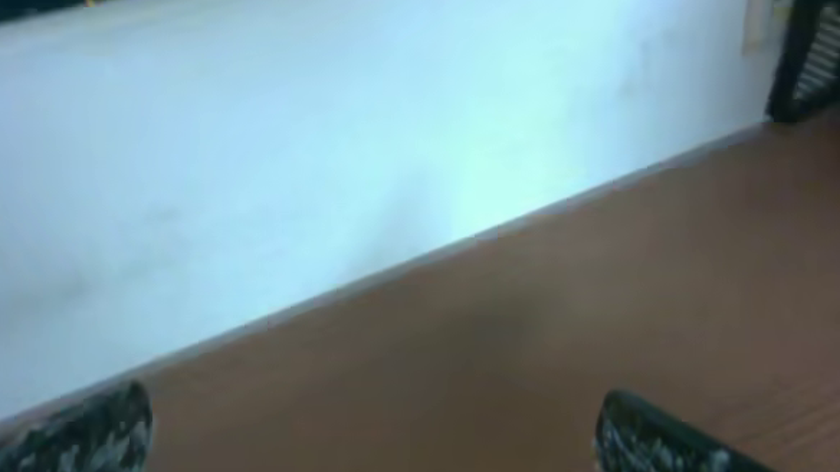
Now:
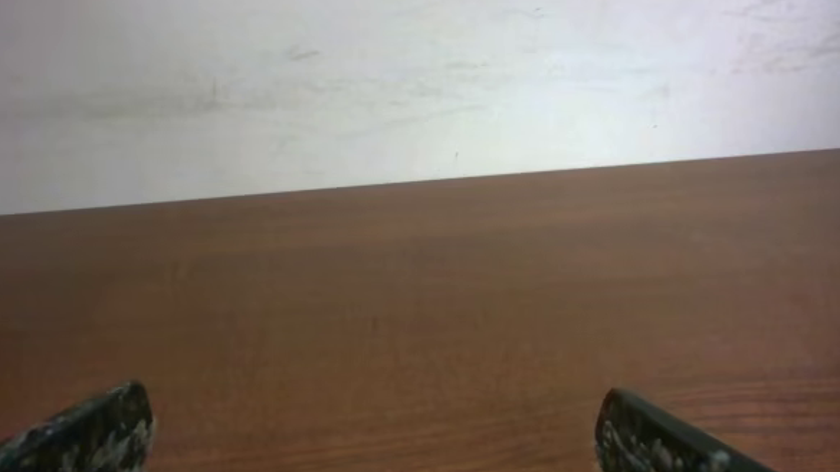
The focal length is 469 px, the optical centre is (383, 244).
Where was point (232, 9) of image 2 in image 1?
[79, 196]
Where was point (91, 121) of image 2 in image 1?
out of view
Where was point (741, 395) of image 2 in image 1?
hidden
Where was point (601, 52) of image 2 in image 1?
[452, 138]
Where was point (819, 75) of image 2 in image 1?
[631, 109]
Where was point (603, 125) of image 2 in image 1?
[475, 198]
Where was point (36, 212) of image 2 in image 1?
out of view
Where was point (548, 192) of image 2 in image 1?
[446, 276]
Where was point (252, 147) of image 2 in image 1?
[140, 319]
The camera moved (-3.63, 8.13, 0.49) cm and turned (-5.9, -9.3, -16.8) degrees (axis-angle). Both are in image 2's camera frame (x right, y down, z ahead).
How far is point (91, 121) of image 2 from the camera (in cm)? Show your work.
In image 1: out of view, so can't triangulate
Estimated depth ≈ 57.0 cm
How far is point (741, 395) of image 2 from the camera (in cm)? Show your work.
In image 1: hidden, so can't triangulate
Estimated depth ≈ 29.9 cm
